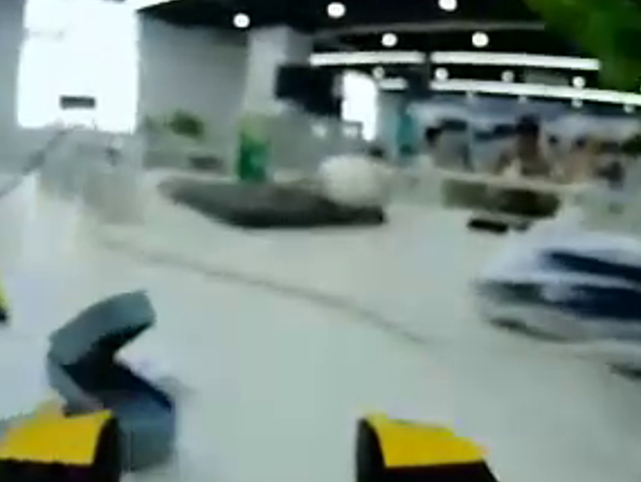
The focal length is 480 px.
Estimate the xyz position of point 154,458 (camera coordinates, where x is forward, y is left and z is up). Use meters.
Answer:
(0.144, 0.053, -0.075)

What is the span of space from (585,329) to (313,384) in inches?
7.77

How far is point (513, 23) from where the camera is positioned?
14.970 feet

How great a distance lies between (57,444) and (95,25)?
5439 millimetres

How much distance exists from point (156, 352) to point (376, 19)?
553.3 centimetres

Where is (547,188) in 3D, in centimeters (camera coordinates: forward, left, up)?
(273.4, -142.9, 29.8)

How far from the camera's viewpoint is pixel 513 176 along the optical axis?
3142 millimetres

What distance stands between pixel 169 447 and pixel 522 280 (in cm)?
29.7

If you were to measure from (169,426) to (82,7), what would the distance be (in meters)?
5.387

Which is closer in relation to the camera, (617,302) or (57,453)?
(57,453)

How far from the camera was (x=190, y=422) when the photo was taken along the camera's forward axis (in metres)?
0.176

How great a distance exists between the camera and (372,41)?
5190mm

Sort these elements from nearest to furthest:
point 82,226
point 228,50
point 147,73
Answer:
point 82,226 < point 147,73 < point 228,50

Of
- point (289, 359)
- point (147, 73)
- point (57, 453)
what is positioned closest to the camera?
point (57, 453)

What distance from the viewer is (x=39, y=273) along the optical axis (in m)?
0.324

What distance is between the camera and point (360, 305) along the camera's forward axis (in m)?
0.341

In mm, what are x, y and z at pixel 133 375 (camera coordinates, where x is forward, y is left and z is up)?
(160, 66, -50)

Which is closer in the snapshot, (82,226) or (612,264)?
(612,264)

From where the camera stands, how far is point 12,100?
370.9cm

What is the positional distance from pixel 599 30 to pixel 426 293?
238mm

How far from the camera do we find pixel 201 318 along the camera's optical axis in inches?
11.28

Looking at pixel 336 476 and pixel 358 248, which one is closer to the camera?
pixel 336 476

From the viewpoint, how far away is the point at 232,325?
28.1cm
